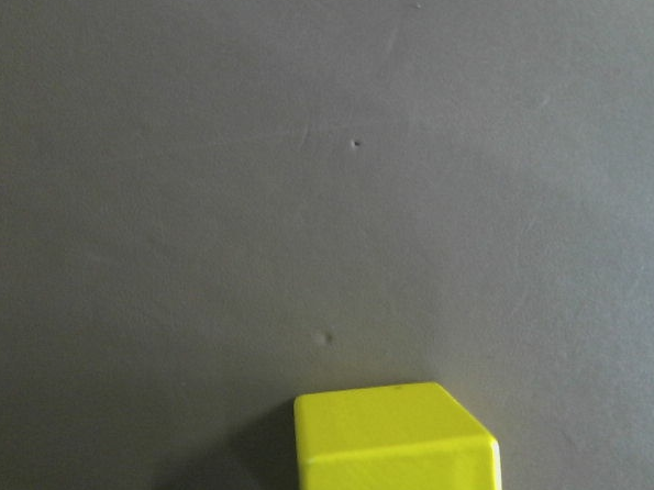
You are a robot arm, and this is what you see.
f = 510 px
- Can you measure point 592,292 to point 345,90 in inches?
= 4.4
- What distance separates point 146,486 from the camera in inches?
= 6.5
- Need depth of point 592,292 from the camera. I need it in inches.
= 7.0
